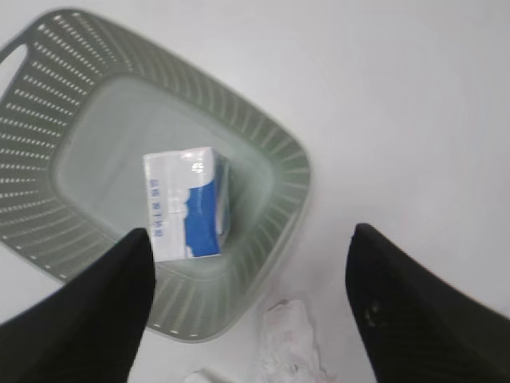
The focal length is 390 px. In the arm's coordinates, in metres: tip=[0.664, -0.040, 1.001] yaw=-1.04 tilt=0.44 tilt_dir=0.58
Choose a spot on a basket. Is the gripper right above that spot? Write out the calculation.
Basket: pixel (98, 99)
Where the gripper would land: (254, 213)
Error right in the picture ≈ -0.118 m
Error up in the picture ≈ 0.088 m
Picture right, in the arm's axes = (cos(yaw), sin(yaw)) = (cos(-1.04), sin(-1.04)) = (0.506, -0.862)
Picture up, in the arm's axes = (-sin(yaw), cos(yaw)) = (0.862, 0.506)
Move = error right × picture right + error up × picture up = -0.118 × (0.506, -0.862) + 0.088 × (0.862, 0.506) = (0.016, 0.146) m
Target = tip + move = (0.664, -0.040) + (0.016, 0.146) = (0.680, 0.106) m
Distance to move = √(0.016² + 0.146²) = 0.147 m
Lined up (within 0.02 m)? 0.147 ≥ 0.02, so no
